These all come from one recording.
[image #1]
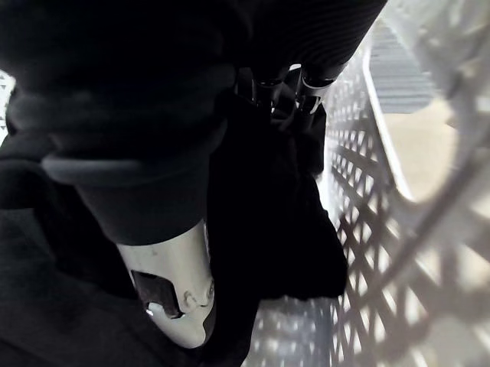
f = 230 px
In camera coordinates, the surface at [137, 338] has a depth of 9.5 cm.
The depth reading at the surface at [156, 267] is 6.5 cm.
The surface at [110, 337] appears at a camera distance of 9.4 cm.
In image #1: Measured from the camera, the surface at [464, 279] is 7.8 cm away.
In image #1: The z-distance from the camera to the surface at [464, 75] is 11.0 cm.
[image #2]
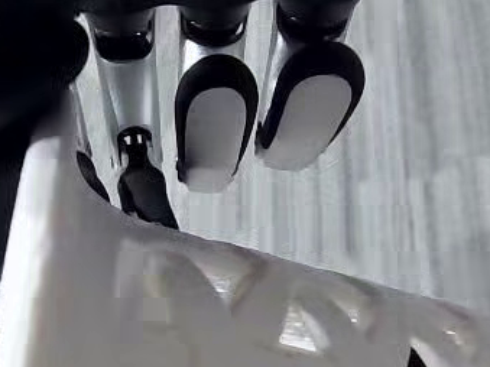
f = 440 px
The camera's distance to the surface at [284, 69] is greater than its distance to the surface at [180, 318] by 5.2 cm.
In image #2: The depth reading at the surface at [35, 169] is 5.7 cm.
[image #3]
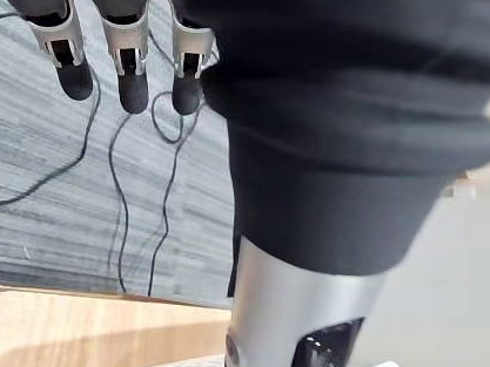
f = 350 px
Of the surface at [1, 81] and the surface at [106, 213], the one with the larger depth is the surface at [106, 213].
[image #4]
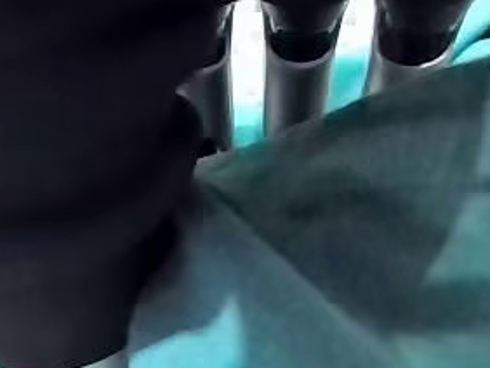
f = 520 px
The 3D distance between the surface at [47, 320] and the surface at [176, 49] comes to 3.6 cm.
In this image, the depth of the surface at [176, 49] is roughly 5.9 cm.
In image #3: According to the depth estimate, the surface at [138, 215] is 81.1 cm from the camera.
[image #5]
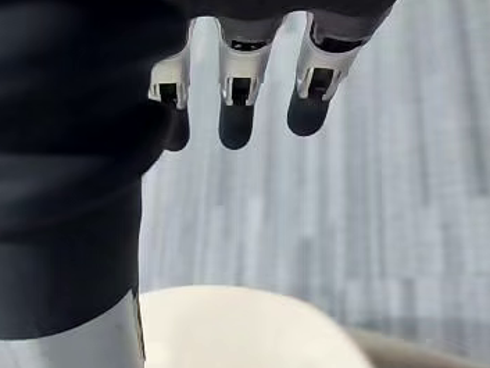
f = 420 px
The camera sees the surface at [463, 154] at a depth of 68.6 cm.
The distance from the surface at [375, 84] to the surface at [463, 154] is 22.7 cm.
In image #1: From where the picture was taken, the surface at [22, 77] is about 4.3 cm away.
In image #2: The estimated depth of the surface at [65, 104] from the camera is 6.1 cm.
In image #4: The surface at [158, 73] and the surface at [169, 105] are 0.6 cm apart.
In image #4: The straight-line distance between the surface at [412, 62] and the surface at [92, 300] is 6.4 cm.
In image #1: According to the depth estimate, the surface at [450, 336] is 7.8 cm from the camera.
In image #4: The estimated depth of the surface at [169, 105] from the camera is 6.3 cm.
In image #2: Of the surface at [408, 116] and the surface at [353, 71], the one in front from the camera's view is the surface at [353, 71].
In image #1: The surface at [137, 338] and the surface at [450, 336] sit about 11.6 cm from each other.
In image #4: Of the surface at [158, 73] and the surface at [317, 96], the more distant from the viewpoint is the surface at [317, 96].
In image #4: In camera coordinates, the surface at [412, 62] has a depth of 9.2 cm.
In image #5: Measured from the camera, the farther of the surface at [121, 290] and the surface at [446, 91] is the surface at [446, 91].
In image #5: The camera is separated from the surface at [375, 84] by 84.2 cm.
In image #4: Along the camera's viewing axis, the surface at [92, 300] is 6.5 cm out.
